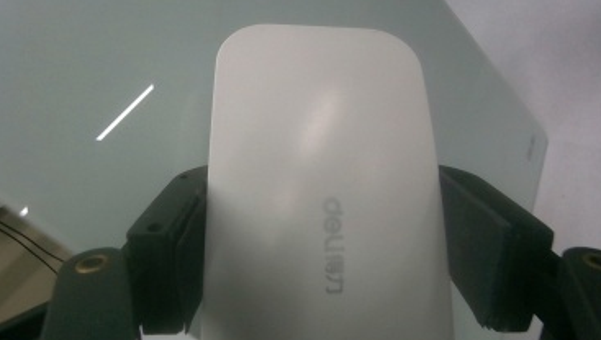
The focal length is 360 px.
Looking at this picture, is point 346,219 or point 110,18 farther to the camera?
point 110,18

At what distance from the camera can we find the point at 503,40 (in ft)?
1.14

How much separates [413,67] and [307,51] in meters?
0.03

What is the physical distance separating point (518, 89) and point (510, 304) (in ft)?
0.90

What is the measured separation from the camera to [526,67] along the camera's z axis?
0.994 feet

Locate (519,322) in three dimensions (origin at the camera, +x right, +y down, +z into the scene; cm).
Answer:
(4.2, 3.0, 7.0)

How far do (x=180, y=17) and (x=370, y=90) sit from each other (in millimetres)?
78

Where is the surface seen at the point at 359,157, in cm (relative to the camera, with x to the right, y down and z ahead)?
(1.4, -0.3, 8.7)

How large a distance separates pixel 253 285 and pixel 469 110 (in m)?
0.17

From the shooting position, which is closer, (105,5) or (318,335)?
(318,335)

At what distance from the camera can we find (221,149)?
0.09 meters

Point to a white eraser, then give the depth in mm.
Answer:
(326, 218), 81 mm

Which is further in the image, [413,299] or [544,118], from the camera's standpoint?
[544,118]

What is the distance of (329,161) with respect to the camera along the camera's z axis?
0.281ft

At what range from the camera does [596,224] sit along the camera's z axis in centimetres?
19.1

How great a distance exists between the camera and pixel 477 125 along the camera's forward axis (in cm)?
19.9

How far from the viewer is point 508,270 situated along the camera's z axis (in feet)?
0.22

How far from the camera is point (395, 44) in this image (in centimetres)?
9.9
